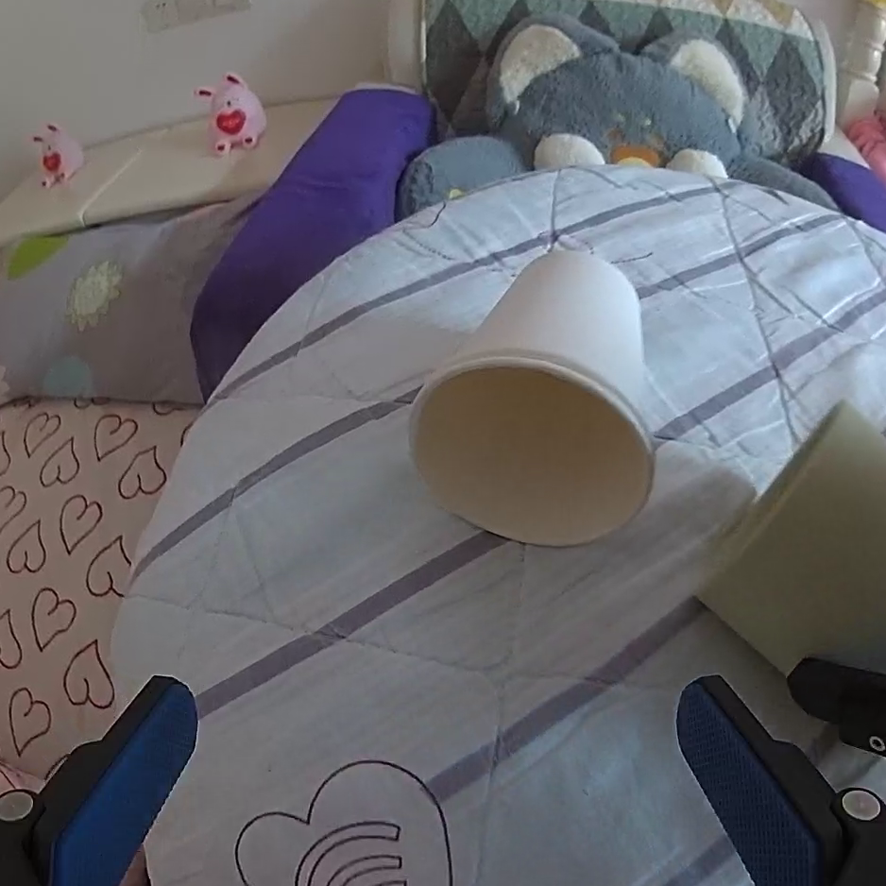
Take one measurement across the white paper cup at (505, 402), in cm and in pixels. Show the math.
Actual size ≈ 6.5 cm
Edge pixels: (413, 411), (640, 390)
Size in the image = sqrt((640 - 413)^2 + (411 - 390)^2) = 228 px
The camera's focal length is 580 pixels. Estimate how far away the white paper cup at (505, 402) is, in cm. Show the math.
Distance from the camera = focal length * actual size / size in the image = 580 * 6.5 / 228 = 16.5 cm
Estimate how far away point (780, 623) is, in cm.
14.4
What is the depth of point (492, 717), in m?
0.17
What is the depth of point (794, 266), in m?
0.27
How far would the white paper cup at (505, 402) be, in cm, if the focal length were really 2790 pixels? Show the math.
Distance from the camera = focal length * actual size / size in the image = 2790 * 6.5 / 228 = 79.5 cm
